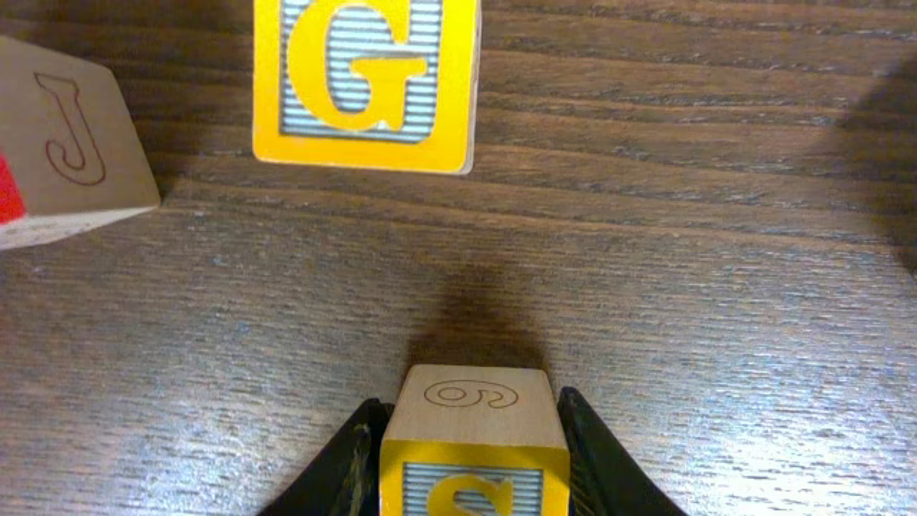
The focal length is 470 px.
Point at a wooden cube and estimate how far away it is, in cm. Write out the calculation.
Location: (476, 456)
Edges: (383, 440), (565, 440)
Apparent size = 565 − 383 = 182 px
Actual size ≈ 2.9 cm
Distance from the camera = focal length × actual size ÷ apparent size = 470 × 2.9 ÷ 182 = 7.5 cm
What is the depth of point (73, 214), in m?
0.081
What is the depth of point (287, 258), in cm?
10.4
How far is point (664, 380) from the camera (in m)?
0.103
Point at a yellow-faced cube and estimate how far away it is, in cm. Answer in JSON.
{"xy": [335, 49], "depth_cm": 6.8}
